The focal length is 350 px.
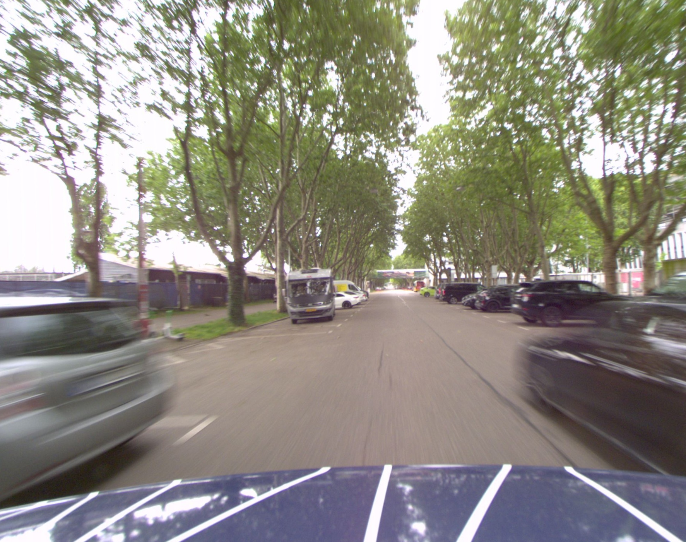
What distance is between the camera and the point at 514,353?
26.3 feet

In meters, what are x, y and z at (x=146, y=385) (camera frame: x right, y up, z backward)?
(-1.87, -1.12, -3.66)

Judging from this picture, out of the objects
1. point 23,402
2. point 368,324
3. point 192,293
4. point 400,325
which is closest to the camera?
point 23,402

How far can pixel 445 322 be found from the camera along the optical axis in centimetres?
1526

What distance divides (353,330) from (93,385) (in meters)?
11.5

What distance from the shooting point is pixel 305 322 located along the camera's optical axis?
64.0 feet

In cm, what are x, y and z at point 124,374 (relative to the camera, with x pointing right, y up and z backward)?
(-189, -92, -335)

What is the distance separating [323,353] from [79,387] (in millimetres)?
6704

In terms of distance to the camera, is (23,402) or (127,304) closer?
(23,402)

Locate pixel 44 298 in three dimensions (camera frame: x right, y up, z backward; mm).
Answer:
(-13148, -1318, -17745)

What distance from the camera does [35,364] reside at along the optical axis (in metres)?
3.26

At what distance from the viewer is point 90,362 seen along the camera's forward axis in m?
3.19

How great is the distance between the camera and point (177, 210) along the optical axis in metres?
29.8

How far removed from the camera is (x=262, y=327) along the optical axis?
60.3 ft

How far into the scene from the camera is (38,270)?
86.2 m

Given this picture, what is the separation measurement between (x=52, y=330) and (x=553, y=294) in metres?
13.7

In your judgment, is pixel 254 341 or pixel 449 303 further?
pixel 449 303

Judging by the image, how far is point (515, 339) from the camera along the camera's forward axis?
1023 centimetres

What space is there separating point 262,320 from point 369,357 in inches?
513

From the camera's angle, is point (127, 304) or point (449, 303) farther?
point (449, 303)

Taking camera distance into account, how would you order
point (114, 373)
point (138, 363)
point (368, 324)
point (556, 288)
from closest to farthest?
point (114, 373) < point (138, 363) < point (556, 288) < point (368, 324)

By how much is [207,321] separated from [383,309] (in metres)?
11.3

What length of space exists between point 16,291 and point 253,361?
13633mm
